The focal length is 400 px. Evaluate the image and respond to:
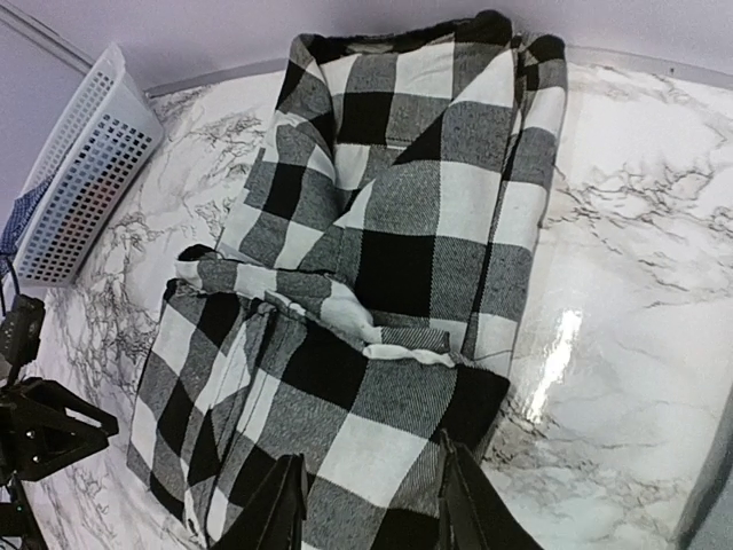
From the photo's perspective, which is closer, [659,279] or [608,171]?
[659,279]

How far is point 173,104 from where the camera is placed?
1.542ft

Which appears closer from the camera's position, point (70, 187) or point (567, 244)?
point (567, 244)

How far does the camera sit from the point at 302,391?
18.5 centimetres

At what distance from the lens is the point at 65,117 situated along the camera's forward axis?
48.6 cm

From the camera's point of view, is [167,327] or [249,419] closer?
[249,419]

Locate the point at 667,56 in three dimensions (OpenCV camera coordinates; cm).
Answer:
(20.4, -14.1, 17.6)

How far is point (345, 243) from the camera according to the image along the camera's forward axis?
0.21 meters

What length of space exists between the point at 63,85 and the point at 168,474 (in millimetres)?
711

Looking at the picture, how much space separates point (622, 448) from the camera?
139mm

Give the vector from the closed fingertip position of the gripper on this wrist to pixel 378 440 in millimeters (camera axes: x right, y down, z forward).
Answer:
(8, 22, 70)

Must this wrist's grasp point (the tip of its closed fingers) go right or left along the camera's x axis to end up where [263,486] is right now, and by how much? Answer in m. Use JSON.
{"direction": "left", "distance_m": 0.021}

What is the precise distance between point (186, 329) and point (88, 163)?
28.0cm

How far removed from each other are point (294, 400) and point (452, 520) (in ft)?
0.39

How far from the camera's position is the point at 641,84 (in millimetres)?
179

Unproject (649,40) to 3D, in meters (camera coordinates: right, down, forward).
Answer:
(0.189, -0.149, 0.176)

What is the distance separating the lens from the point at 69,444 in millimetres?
240

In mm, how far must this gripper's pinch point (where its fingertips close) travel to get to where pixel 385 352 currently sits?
83

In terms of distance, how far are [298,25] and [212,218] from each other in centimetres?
19.7

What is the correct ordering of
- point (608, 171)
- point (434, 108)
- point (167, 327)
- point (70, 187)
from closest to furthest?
point (608, 171), point (434, 108), point (167, 327), point (70, 187)

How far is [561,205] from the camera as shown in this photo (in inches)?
7.41

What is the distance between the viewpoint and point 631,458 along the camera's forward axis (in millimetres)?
135

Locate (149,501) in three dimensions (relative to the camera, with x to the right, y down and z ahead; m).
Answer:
(-0.181, 0.200, 0.272)

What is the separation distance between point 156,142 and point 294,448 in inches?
16.42

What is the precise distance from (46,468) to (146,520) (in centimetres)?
10.2

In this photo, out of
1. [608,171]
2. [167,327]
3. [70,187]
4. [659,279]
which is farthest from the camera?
[70,187]

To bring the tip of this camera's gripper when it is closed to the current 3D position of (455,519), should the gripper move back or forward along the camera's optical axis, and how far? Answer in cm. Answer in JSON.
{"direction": "back", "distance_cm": 1.9}
